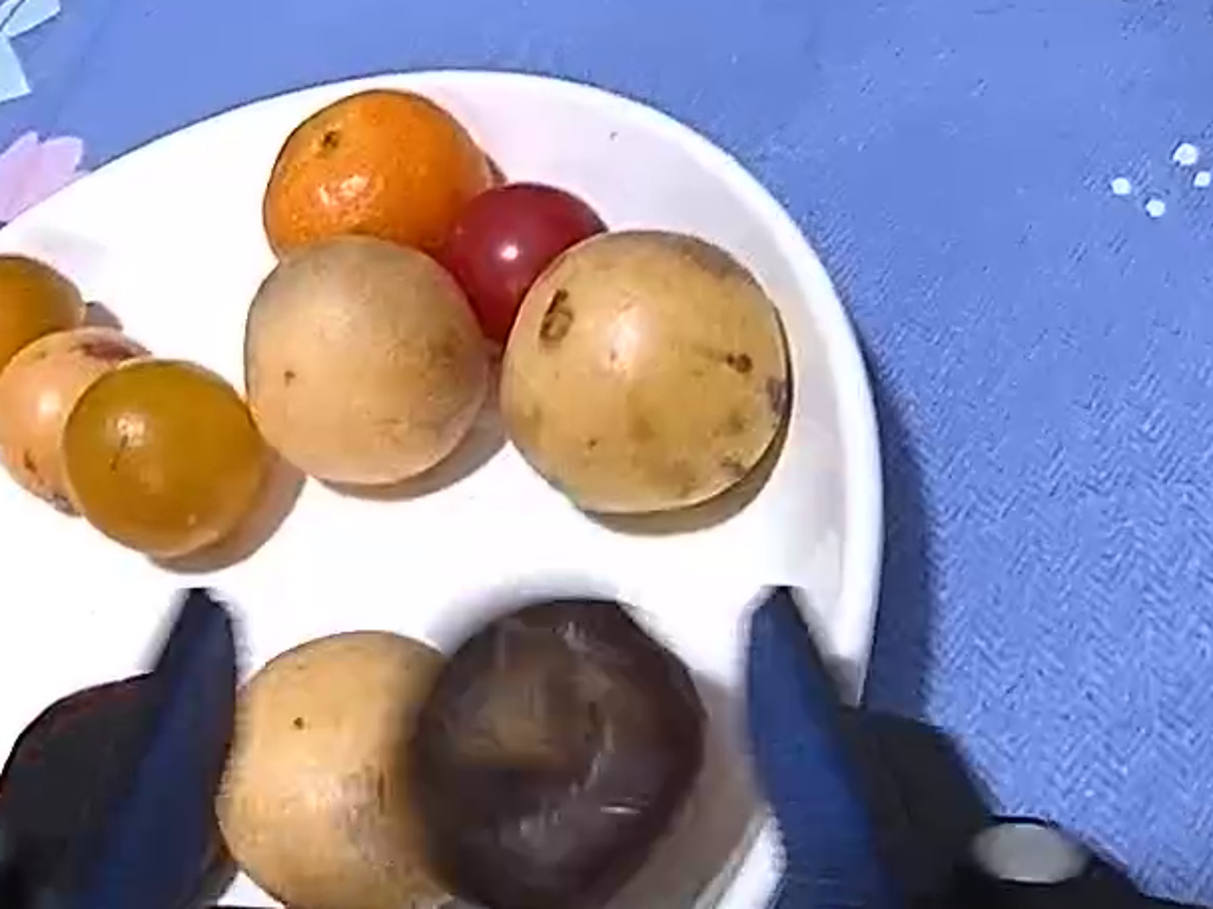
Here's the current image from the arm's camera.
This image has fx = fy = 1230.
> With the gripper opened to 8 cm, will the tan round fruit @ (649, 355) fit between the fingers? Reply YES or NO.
YES.
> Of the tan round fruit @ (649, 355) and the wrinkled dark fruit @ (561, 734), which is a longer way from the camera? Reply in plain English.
When the tan round fruit @ (649, 355) and the wrinkled dark fruit @ (561, 734) are compared by camera distance, the farther is the tan round fruit.
